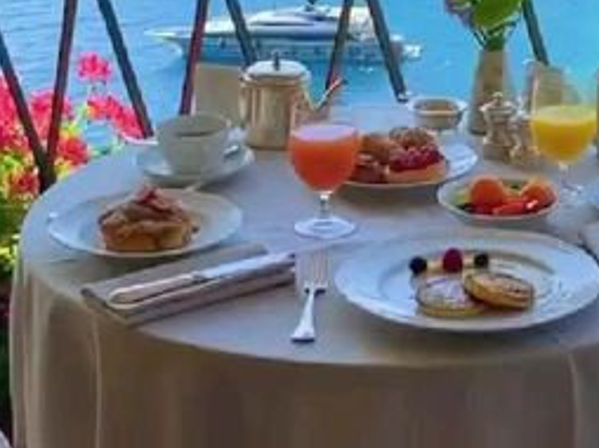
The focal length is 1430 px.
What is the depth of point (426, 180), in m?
1.845
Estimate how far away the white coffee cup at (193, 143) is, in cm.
181.2
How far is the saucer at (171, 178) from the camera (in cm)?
185.4
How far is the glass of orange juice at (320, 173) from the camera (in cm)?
165.8
